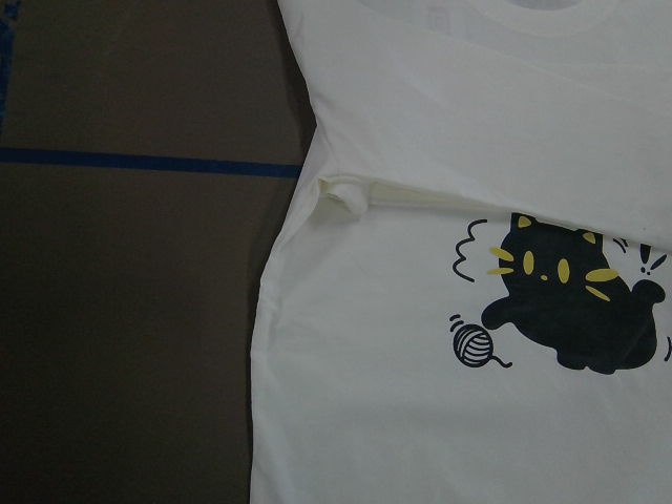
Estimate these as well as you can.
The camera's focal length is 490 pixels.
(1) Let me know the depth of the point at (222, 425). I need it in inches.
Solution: The depth is 11.9 in.
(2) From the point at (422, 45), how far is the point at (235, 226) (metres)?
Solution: They're about 0.218 m apart.
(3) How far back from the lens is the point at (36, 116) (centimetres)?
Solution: I'd estimate 32.2 cm.
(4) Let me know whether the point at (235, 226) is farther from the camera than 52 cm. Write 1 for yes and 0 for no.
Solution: 0
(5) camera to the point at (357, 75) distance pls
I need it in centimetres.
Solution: Estimated at 38.2 cm.
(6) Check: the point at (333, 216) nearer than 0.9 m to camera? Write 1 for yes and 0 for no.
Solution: 1
